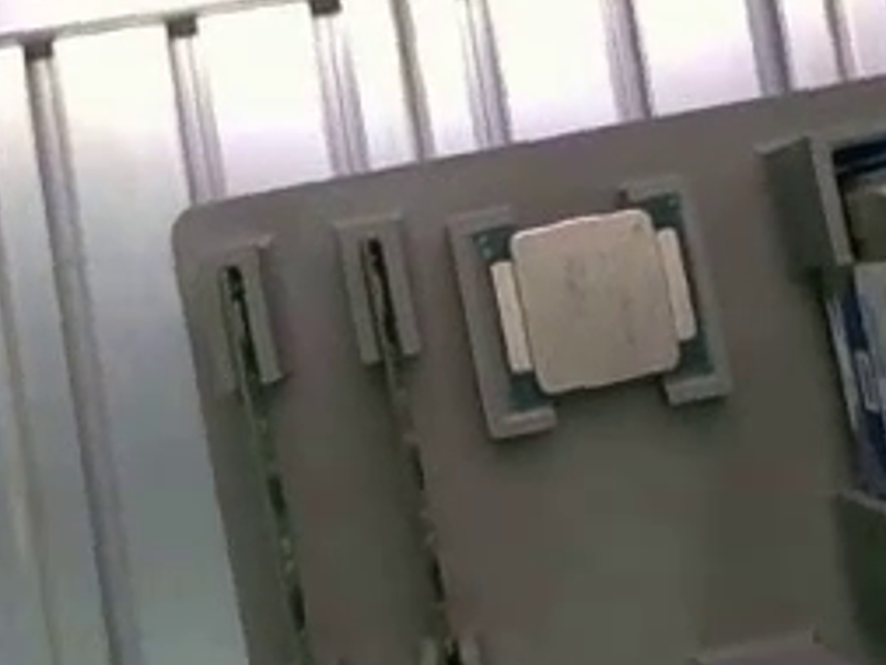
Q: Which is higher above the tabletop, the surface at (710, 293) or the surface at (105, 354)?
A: the surface at (710, 293)
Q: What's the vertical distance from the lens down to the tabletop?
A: around 37.7 centimeters
